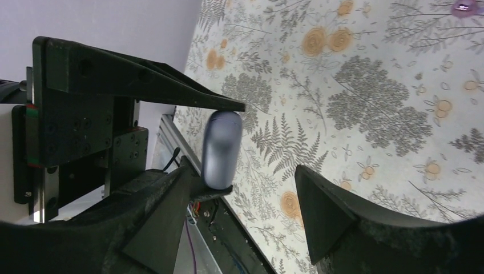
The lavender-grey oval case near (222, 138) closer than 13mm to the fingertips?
no
